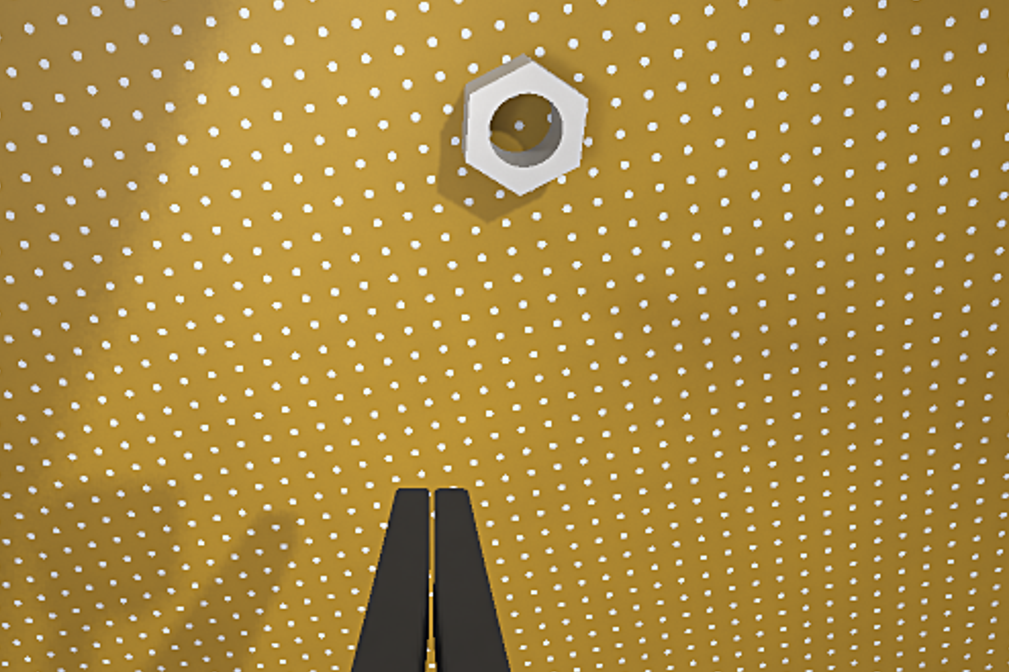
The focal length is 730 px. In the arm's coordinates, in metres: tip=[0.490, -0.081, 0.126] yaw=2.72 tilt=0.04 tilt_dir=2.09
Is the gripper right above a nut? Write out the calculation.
Nut: at (544, 154)
Going straight down, the gripper lands at: (421, 258)
Gap right in the image ≈ 0.035 m
Gap up in the image ≈ 0.037 m
Image right, in the arm's axes = (cos(yaw), sin(yaw)) = (cos(2.72), sin(2.72)) = (-0.912, 0.409)
Image up, in the arm's axes = (-sin(yaw), cos(yaw)) = (-0.409, -0.912)
Move = gap right × image right + gap up × image up = 0.035 × (-0.912, 0.409) + 0.037 × (-0.409, -0.912) = (-0.047, -0.019) m
Target = tip + move = (0.490, -0.081) + (-0.047, -0.019) = (0.443, -0.100) m
Distance to move = √((-0.047)² + (-0.019)²) = 0.051 m
Lined up (within 0.02 m)? 0.051 ≥ 0.02, so no
